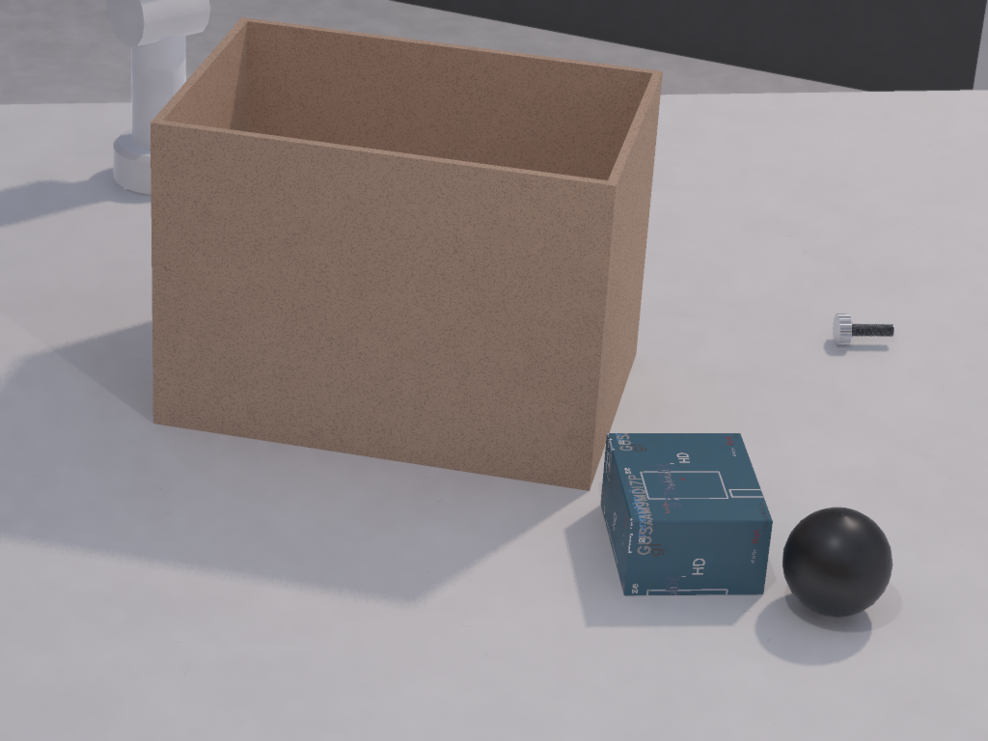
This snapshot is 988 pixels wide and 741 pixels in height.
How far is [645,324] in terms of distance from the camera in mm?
1869

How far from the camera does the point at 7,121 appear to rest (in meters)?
2.135

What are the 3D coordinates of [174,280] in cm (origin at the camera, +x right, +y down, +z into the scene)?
(-20.9, -5.9, 164.4)

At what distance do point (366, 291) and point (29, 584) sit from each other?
0.286 m

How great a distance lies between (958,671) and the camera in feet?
4.905

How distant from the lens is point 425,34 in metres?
4.356

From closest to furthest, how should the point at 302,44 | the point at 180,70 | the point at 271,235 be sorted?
1. the point at 271,235
2. the point at 302,44
3. the point at 180,70

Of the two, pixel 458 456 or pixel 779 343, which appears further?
pixel 779 343

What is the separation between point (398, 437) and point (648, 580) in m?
0.217

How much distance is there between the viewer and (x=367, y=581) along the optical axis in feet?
5.066

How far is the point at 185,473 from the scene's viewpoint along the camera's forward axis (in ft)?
5.396

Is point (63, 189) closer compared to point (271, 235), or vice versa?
point (271, 235)

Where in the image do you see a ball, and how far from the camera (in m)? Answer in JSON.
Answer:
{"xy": [837, 562], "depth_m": 1.498}

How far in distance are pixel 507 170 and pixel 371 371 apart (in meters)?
0.175

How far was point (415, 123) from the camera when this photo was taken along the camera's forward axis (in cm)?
177.2

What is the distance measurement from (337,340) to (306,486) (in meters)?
0.098

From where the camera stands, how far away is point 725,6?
4.264 metres

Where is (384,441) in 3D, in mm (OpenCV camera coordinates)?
(-73, 47, 1668)
